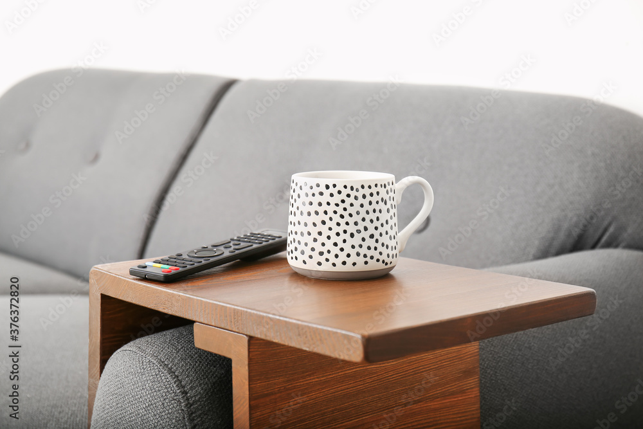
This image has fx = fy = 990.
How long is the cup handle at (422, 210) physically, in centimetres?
6.9 centimetres
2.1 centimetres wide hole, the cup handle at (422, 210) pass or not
nope
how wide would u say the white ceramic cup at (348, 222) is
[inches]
5.0 inches
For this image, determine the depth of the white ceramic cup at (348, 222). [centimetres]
83.1 centimetres
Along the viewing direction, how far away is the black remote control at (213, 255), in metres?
0.892 metres
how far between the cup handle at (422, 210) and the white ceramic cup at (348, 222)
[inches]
3.5 inches
